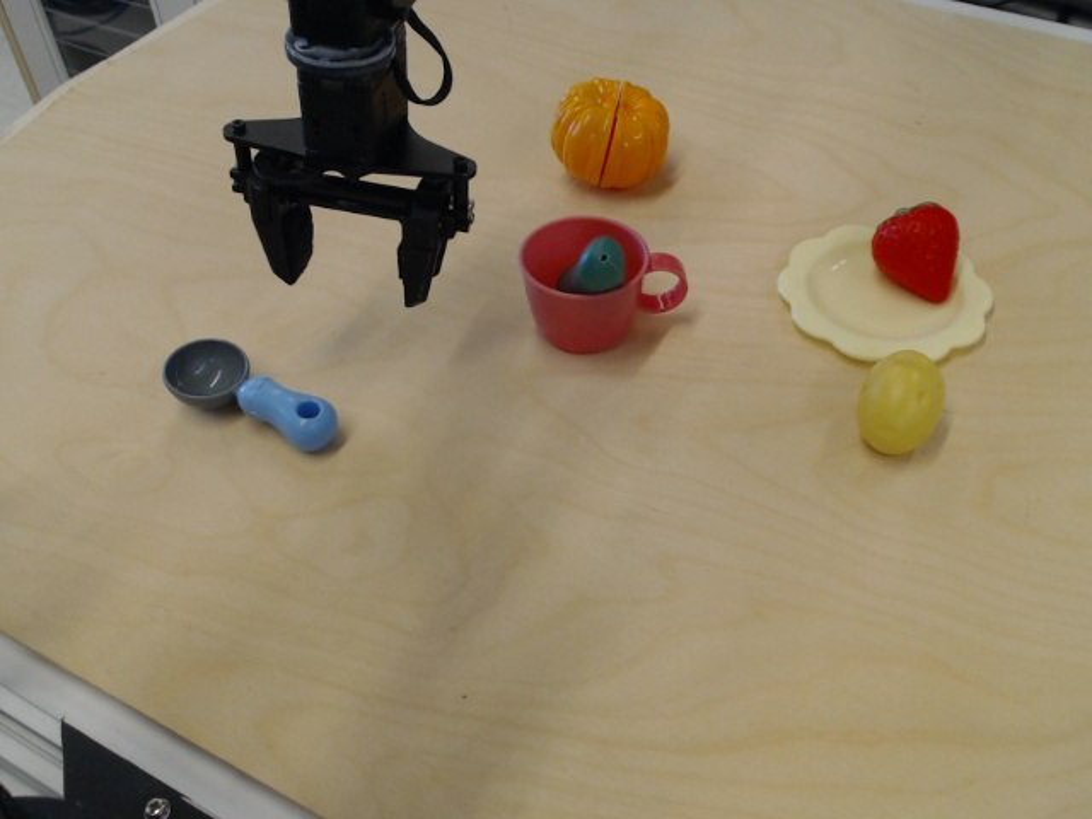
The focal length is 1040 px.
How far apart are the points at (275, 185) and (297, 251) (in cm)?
3.9
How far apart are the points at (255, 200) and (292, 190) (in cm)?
1.6
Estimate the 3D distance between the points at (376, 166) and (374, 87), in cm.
3.2
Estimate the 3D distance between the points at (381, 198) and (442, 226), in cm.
2.7
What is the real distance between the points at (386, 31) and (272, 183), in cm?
8.1
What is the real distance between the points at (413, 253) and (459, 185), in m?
0.035
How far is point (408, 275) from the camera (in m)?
0.434
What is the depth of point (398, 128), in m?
0.424
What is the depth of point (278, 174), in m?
0.426
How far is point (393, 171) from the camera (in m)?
0.404
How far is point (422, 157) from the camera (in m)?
0.411
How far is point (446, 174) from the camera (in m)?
0.404
